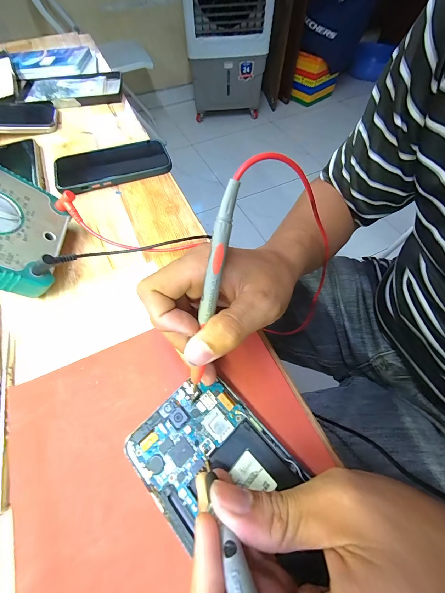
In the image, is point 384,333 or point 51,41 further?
point 51,41

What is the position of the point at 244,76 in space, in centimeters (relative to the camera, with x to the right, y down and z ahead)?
(13.4, -139.3, 151.0)

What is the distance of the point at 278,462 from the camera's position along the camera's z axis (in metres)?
0.173

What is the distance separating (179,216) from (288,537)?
0.903 feet

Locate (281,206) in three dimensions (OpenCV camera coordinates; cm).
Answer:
(31.9, -49.6, 136.1)

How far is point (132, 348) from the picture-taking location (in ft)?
0.685

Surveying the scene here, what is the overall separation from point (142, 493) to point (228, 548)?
82mm

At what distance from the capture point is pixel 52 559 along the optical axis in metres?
0.153

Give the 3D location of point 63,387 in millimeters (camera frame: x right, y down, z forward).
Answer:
(-122, 69, 194)

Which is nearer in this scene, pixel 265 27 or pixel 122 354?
pixel 122 354

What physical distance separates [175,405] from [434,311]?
287 millimetres

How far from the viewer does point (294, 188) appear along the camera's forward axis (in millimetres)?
1386

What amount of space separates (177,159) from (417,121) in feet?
5.321

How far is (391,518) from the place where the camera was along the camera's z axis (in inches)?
4.47

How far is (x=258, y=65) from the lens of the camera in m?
1.476

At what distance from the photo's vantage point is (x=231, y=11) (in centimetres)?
126.2

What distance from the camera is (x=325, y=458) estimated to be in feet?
0.588

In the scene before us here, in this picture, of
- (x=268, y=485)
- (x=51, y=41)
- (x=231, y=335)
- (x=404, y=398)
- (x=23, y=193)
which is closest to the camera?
(x=231, y=335)

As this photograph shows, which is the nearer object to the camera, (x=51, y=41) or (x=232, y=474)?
(x=232, y=474)

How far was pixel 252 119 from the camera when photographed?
176.8cm

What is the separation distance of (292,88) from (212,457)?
2390 mm

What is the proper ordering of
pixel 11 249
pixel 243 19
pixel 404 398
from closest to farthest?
pixel 11 249, pixel 404 398, pixel 243 19

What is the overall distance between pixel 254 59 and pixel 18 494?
203.5cm
